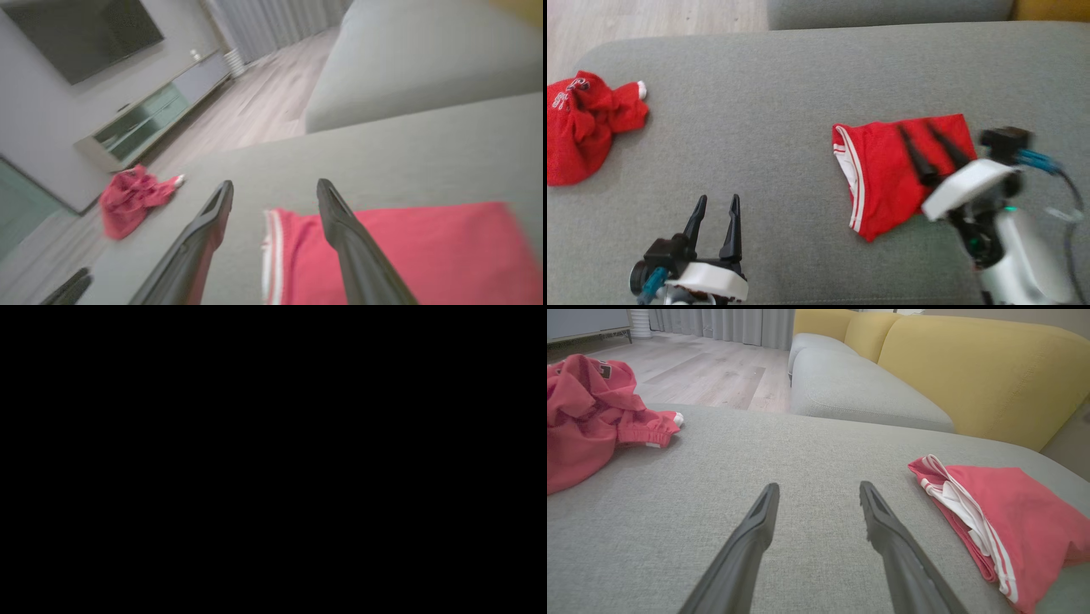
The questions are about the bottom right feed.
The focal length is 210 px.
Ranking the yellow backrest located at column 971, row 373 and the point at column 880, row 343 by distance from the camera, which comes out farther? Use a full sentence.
Seen from the camera, of the yellow backrest located at column 971, row 373 and the point at column 880, row 343 the further one is the point at column 880, row 343.
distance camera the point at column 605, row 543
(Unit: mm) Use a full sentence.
The range from the camera to the point at column 605, row 543 is 164 millimeters.
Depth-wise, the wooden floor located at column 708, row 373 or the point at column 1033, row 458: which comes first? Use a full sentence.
In the depth comparison of the wooden floor located at column 708, row 373 and the point at column 1033, row 458, the closer one is the point at column 1033, row 458.
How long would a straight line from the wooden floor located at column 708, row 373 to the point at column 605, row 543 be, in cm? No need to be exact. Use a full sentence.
The vector from the wooden floor located at column 708, row 373 to the point at column 605, row 543 has a length of 199 centimeters.
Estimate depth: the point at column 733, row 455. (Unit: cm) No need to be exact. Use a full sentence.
The point at column 733, row 455 is at a depth of 28 centimeters.
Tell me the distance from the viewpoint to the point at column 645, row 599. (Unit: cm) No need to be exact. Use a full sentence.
Relative to the camera, the point at column 645, row 599 sits at a depth of 14 centimeters.
